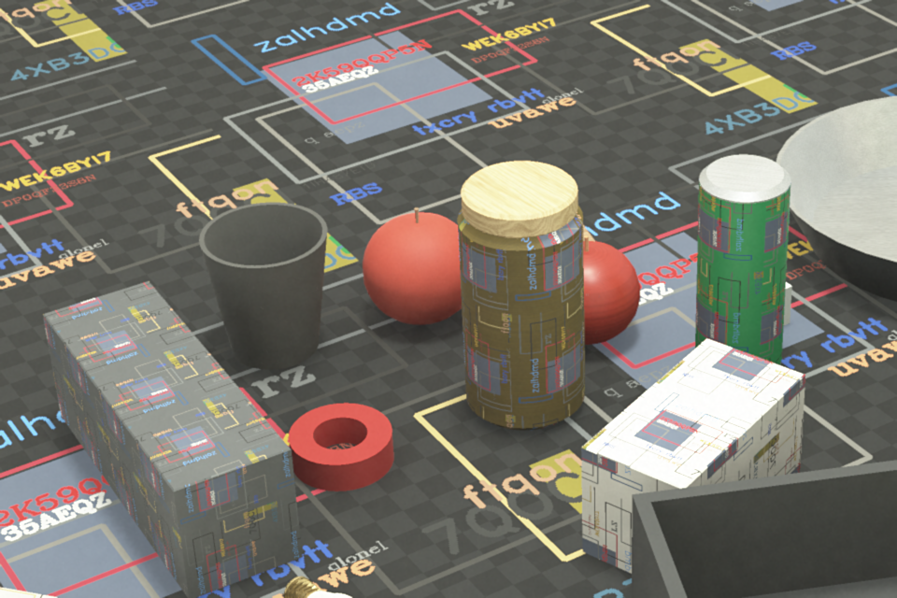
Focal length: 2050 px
Which one is farther, camera-wise: the can at (743, 255) or the point at (594, 220)? Answer in a sentence.
Answer: Comparing how far the can at (743, 255) and the point at (594, 220) are from the camera, the farther is the point at (594, 220).
How much distance separates the camera from the point at (608, 553)? Answer in a sentence.
Answer: From the lens, the point at (608, 553) is about 110.9 centimetres away.
Estimate depth: the box at (690, 439). Answer in a sentence.
Answer: The box at (690, 439) appears at a camera distance of 108.4 centimetres.
If I'm looking through this camera, how far away is the jar at (522, 294)? Answer in a sentence.
Answer: The jar at (522, 294) lies at roughly 116.1 centimetres from the camera.
Give me the depth of the point at (262, 438). Answer in a sentence.
Answer: In this image, the depth of the point at (262, 438) is roughly 109.7 centimetres.
How far does the point at (502, 263) lie from the point of view of this shot? Answer in a sentence.
Answer: The point at (502, 263) is at a depth of 115.2 centimetres.
